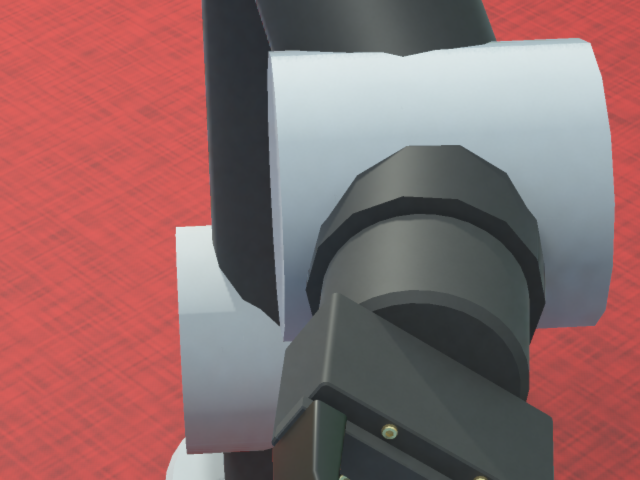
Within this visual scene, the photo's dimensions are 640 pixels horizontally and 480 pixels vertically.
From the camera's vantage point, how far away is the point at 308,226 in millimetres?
763

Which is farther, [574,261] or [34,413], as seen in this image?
[34,413]

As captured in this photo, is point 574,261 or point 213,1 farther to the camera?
point 213,1

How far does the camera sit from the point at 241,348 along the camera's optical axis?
99.2 cm

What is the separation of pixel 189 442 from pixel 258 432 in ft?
0.107

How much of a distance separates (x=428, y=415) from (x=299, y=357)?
46 millimetres

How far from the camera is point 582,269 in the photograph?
777 mm

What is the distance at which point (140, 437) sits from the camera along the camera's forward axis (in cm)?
117.7

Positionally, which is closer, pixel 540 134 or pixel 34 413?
pixel 540 134

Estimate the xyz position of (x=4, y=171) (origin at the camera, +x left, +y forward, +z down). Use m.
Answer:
(0.199, 1.381, -0.043)

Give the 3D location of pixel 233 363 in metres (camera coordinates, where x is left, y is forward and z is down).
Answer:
(0.039, 0.991, 0.056)

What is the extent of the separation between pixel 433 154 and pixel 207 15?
0.202 m

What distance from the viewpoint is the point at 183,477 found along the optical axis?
3.606 ft

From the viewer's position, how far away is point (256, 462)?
1050 mm

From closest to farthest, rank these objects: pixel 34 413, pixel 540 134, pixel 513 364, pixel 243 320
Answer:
1. pixel 513 364
2. pixel 540 134
3. pixel 243 320
4. pixel 34 413

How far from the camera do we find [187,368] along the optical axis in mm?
991

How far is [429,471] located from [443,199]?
4.23 inches

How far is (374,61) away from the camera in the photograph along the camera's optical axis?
0.791m

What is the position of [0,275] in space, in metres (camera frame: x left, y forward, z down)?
(0.189, 1.294, 0.021)

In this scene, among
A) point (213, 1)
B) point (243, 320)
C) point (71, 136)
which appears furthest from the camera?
point (71, 136)

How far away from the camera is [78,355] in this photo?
123.3 cm

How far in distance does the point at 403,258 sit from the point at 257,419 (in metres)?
0.305
